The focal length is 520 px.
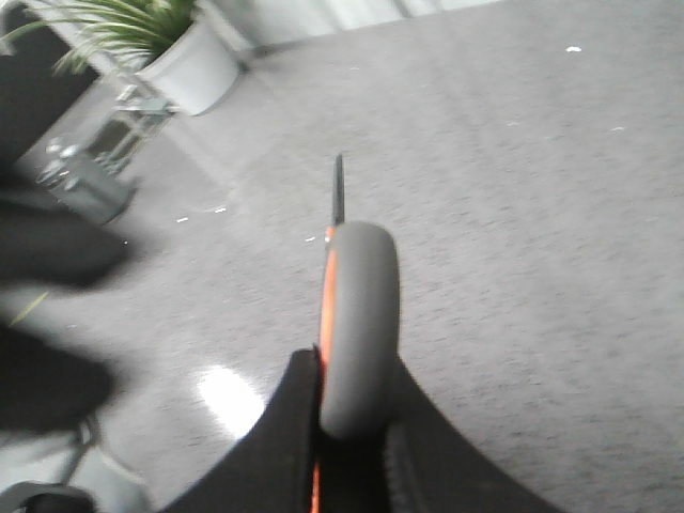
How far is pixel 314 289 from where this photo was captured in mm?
492

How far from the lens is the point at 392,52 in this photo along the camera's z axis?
718 mm

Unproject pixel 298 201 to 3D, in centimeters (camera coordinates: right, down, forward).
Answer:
(-5.6, -5.1, 61.1)

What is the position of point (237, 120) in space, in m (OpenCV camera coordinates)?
(-0.189, -0.218, 0.914)

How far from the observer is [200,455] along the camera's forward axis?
1.443ft

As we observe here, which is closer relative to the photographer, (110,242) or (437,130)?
(110,242)

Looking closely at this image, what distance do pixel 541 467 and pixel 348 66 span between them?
0.630 m

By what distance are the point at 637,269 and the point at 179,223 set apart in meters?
0.622

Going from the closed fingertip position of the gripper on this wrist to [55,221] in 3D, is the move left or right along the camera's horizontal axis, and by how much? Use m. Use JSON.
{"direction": "left", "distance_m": 0.099}

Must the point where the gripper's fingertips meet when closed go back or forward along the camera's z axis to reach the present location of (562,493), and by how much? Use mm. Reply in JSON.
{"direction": "forward", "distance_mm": 155}

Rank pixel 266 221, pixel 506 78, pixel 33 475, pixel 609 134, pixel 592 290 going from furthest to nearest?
1. pixel 266 221
2. pixel 506 78
3. pixel 33 475
4. pixel 609 134
5. pixel 592 290

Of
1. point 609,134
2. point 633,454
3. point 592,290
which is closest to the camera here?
point 633,454

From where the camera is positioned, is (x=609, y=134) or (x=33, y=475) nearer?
(x=609, y=134)

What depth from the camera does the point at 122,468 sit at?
0.489m

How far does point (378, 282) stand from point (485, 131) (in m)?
0.451

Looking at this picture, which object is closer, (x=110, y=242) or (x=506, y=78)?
(x=110, y=242)

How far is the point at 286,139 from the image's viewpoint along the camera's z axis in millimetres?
741

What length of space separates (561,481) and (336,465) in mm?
240

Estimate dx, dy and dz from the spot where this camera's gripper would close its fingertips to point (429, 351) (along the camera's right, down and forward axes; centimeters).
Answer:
(5.8, 4.4, 25.7)

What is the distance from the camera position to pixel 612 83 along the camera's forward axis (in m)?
0.437

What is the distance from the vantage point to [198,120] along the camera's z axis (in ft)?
3.456

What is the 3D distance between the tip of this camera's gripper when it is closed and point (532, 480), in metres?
0.216

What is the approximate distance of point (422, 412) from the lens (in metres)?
0.085

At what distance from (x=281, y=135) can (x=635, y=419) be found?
23.55 inches

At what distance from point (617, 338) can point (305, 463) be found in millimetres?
285

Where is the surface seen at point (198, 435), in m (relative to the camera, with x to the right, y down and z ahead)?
(-0.128, 0.165, 0.457)

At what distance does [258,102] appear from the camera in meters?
0.910
